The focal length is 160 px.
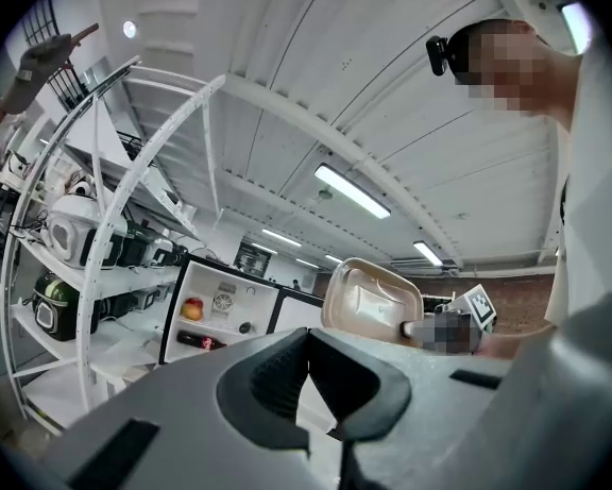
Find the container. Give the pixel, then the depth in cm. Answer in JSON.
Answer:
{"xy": [373, 298], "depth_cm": 19.8}

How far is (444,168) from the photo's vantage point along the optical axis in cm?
140.5

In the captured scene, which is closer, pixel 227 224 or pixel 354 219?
pixel 354 219

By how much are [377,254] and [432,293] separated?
1.839 m

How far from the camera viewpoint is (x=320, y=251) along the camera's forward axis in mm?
5029

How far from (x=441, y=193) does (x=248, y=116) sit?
8.731ft

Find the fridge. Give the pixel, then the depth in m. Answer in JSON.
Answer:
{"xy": [223, 311], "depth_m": 0.720}

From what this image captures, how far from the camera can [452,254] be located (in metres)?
2.719

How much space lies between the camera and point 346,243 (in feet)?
14.285

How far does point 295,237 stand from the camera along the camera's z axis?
4837mm

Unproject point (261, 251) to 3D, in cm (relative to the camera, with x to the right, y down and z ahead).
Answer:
(-137.8, 19.5, 490.5)

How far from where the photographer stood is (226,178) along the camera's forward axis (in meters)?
2.836

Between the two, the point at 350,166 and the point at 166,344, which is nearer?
the point at 166,344

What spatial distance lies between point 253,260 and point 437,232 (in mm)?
4684

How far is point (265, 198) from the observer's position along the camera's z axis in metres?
3.149

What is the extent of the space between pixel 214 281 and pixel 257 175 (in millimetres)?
2542

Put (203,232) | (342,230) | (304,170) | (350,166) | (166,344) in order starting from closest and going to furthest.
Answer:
(166,344) < (350,166) < (304,170) < (342,230) < (203,232)

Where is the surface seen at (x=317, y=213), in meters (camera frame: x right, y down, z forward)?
(0.245, -0.702, 3.486)

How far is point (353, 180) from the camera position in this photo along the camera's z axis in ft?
7.190
